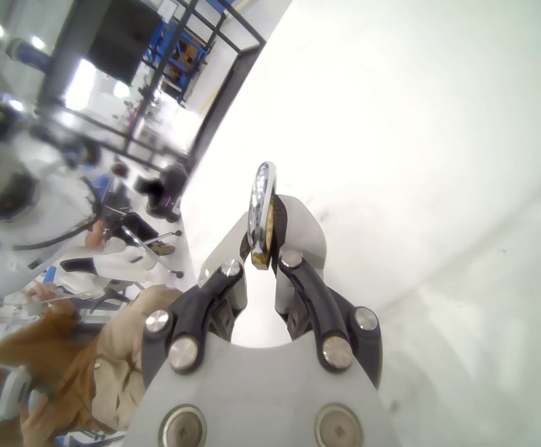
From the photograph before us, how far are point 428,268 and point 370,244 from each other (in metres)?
0.036

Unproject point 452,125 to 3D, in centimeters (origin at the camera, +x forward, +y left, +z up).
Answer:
(12.1, -11.6, 5.7)

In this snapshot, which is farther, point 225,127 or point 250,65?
point 250,65

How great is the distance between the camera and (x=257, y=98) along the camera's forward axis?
35.1cm

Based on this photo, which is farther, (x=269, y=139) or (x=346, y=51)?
(x=269, y=139)

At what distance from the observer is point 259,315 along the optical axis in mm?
197

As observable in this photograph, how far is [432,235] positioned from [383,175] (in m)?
0.053

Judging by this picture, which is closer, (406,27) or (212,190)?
(406,27)

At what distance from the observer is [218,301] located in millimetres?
73

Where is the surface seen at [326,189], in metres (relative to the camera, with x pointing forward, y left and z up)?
(0.182, -0.051, 0.024)

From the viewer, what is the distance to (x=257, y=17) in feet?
8.164

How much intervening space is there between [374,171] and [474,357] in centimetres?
12.1

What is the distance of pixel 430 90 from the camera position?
0.136 m

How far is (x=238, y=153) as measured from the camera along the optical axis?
0.339 metres

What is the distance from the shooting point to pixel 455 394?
0.285ft

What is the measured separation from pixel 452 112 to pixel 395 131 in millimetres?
35

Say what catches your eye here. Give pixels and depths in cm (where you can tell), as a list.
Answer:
- silver shackle (261, 189)
- small brass lock (258, 255): 9.2 cm

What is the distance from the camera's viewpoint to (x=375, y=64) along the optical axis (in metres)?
0.179
